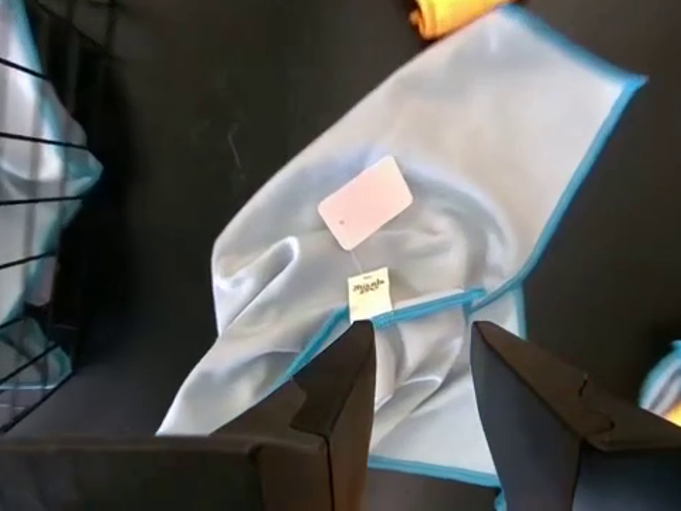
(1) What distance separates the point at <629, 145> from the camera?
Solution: 249 mm
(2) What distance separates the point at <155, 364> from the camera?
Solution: 305 mm
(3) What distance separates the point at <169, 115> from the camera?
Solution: 284 mm
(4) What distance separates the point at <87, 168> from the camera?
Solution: 275 mm
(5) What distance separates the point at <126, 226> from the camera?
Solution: 296 mm
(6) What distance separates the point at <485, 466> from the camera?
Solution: 284 mm
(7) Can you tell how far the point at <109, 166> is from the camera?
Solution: 293 mm
